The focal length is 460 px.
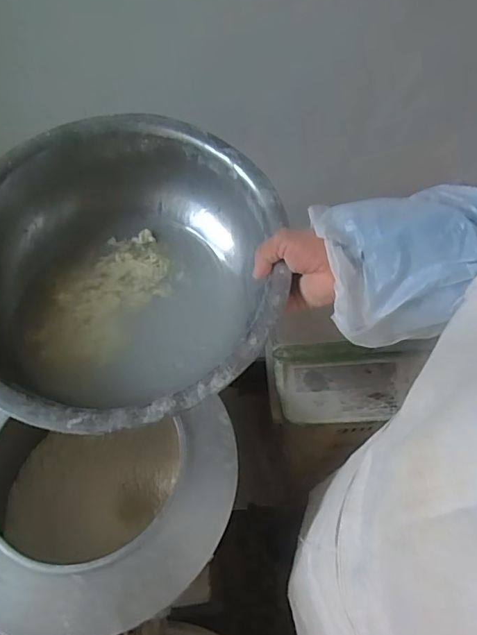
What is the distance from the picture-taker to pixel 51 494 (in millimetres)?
720

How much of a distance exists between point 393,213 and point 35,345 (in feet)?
1.235

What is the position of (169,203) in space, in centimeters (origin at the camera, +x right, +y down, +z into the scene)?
(-8.4, -13.7, 55.5)

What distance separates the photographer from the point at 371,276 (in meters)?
0.386

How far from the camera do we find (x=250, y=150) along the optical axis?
2.530 ft

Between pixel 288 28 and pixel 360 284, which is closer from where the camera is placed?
pixel 360 284

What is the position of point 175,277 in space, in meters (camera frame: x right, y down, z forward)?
(-0.073, -0.046, 0.534)

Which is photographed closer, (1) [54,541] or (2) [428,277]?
(2) [428,277]

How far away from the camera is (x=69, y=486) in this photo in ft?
2.388

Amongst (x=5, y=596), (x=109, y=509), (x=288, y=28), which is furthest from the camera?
(x=109, y=509)

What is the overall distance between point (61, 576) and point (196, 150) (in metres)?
0.470

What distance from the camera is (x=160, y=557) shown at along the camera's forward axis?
1.647 ft

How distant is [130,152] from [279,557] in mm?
1051

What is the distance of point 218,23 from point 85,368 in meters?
0.496

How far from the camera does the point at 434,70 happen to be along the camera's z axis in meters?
0.687

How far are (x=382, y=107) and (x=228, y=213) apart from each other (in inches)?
14.82

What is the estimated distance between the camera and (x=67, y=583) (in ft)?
1.564

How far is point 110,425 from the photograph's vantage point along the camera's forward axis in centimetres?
38.3

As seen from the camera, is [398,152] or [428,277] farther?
[398,152]

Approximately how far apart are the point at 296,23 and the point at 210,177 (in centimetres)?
29.2

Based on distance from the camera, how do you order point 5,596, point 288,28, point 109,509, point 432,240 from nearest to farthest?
point 432,240
point 5,596
point 288,28
point 109,509

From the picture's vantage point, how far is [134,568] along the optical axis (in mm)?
487

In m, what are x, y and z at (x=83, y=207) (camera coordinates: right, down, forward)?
(-0.179, -0.127, 0.535)
